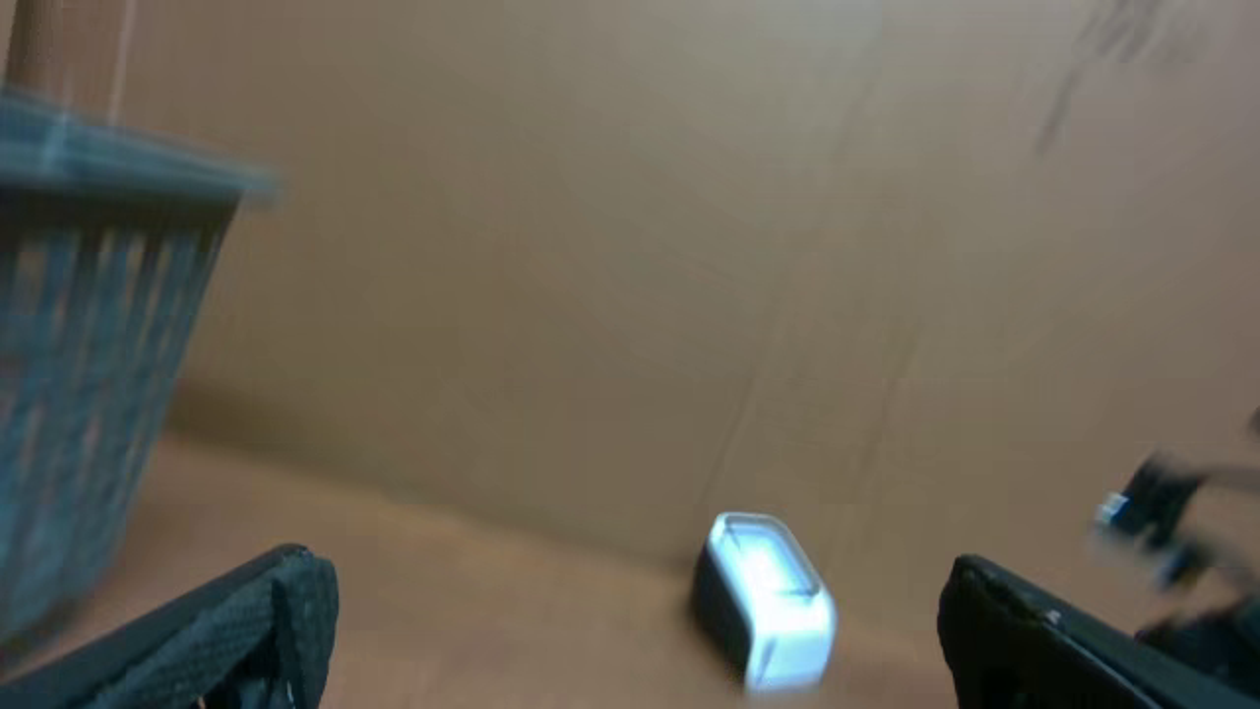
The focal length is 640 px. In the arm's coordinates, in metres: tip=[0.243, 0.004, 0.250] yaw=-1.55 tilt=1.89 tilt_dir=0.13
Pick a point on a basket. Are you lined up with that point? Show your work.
Basket: pixel (115, 205)
Going straight down, the gripper lands: below the picture
Error right in the picture ≈ -0.218 m
Error up in the picture ≈ 0.167 m
Picture right, in the arm's axes = (cos(yaw), sin(yaw)) = (cos(-1.55), sin(-1.55)) = (0.021, -1.000)
Picture up, in the arm's axes = (-sin(yaw), cos(yaw)) = (1.000, 0.021)
Move = error right × picture right + error up × picture up = -0.218 × (0.021, -1.000) + 0.167 × (1.000, 0.021) = (0.162, 0.222) m
Target = tip + move = (0.243, 0.004) + (0.162, 0.222) = (0.405, 0.226) m
Distance to move = √(0.162² + 0.222²) = 0.275 m
Lined up (within 0.02 m)? 0.275 ≥ 0.02, so no
